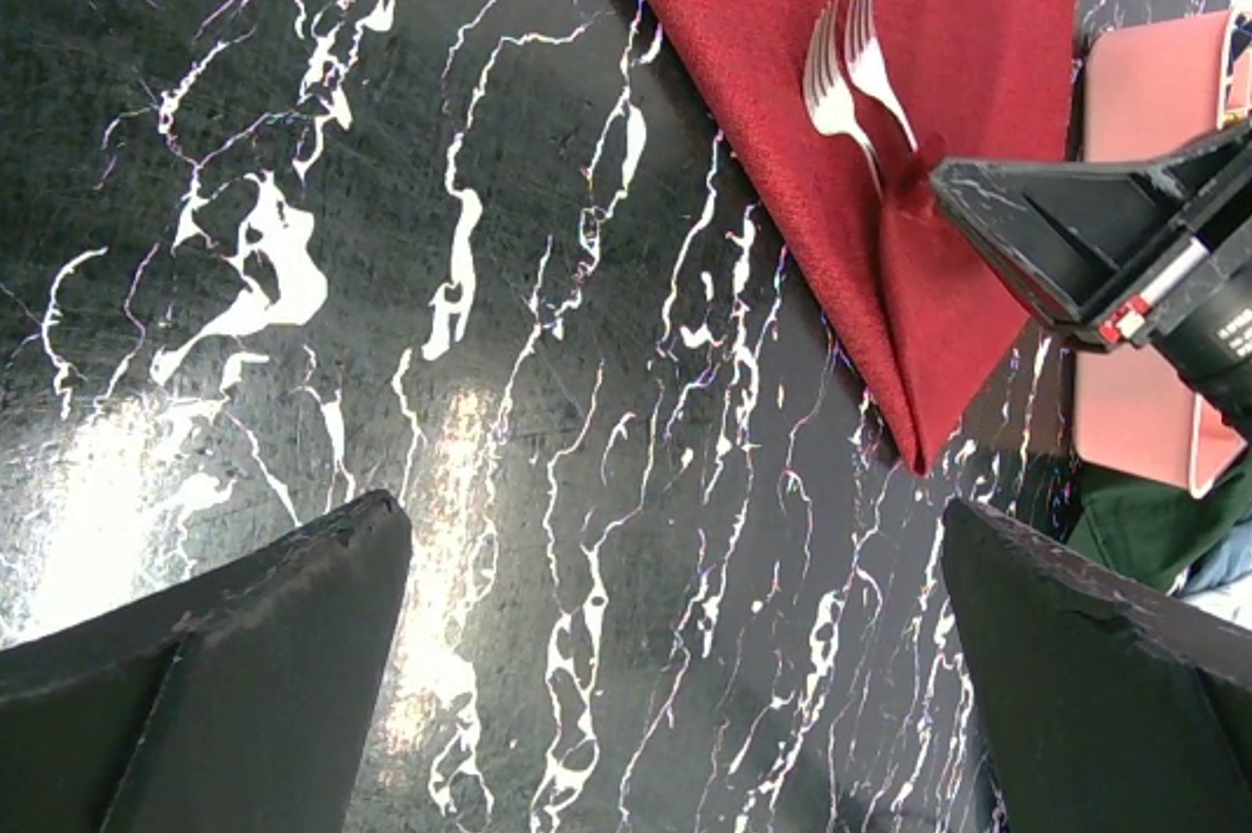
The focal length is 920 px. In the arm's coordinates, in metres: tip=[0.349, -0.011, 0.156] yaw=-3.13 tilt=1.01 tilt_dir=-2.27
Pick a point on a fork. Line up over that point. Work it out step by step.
Fork: at (824, 92)
Spot straight below the gripper: (302, 398)
Offset right in the image ≈ 0.220 m
Offset up in the image ≈ 0.106 m
Image right, in the arm's axes = (cos(yaw), sin(yaw)) = (cos(-3.13), sin(-3.13)) = (-1.000, -0.012)
Image up, in the arm's axes = (-sin(yaw), cos(yaw)) = (0.012, -1.000)
Move = offset right × image right + offset up × image up = 0.220 × (-1.000, -0.012) + 0.106 × (0.012, -1.000) = (-0.219, -0.109) m
New position = tip + move = (0.349, -0.011) + (-0.219, -0.109) = (0.130, -0.120) m
Length of the move = √((-0.219)² + (-0.109)²) = 0.245 m
Lined up already (within 0.02 m)? 0.245 ≥ 0.02, so no
